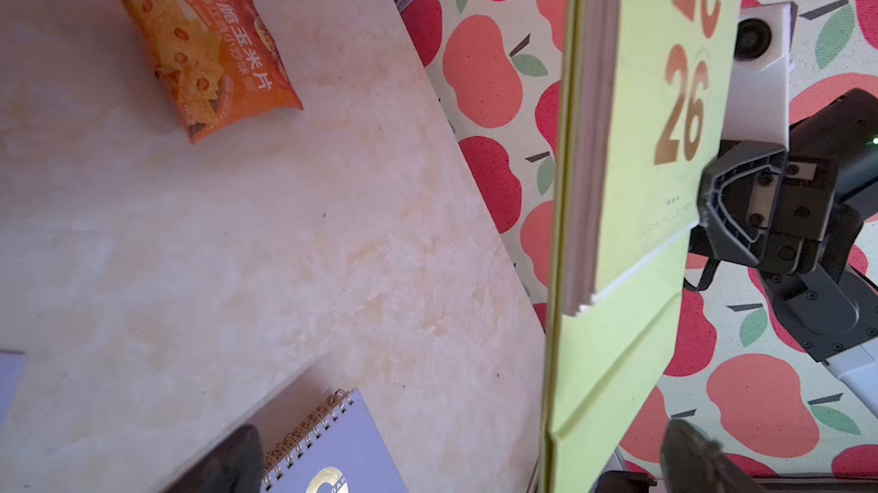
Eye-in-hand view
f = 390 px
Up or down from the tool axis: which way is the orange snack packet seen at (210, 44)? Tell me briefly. It's up in the gripper's frame.
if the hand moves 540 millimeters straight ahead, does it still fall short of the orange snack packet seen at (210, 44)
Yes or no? No.
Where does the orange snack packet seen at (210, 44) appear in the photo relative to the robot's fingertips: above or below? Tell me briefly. In the photo, the orange snack packet seen at (210, 44) is above the robot's fingertips.
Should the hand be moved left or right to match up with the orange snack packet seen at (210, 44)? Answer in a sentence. To bring the tool in line with the orange snack packet seen at (210, 44), nudge it left.
